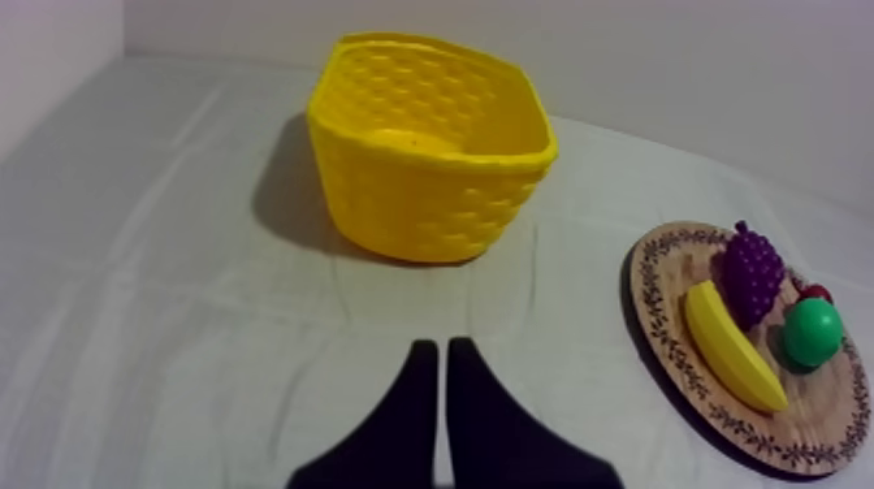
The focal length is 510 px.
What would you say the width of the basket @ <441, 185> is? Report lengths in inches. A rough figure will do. 7 inches.
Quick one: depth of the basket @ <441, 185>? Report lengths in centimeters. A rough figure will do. 34 centimeters.
